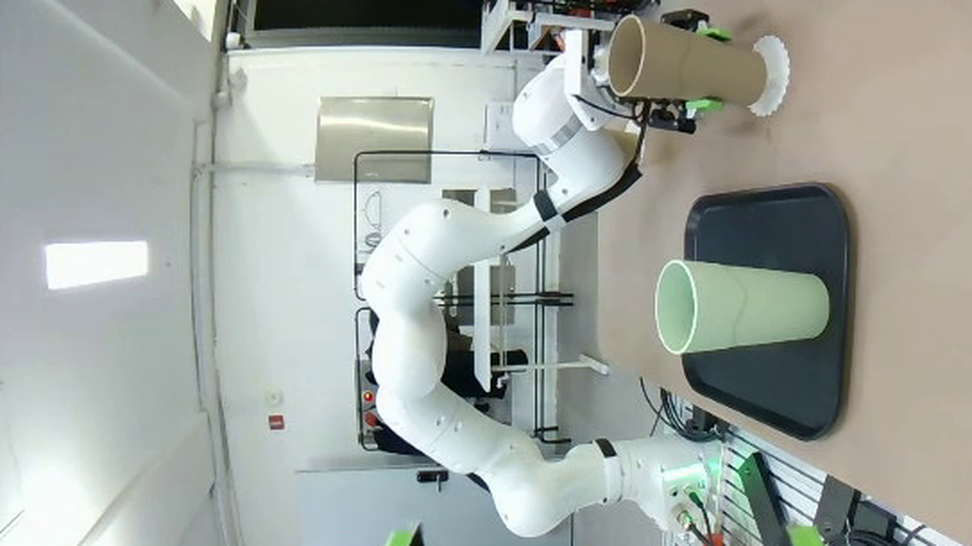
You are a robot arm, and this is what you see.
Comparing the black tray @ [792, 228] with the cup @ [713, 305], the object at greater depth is the black tray.
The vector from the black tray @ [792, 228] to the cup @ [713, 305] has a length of 17.9cm.
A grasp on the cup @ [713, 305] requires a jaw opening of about 7.2cm.
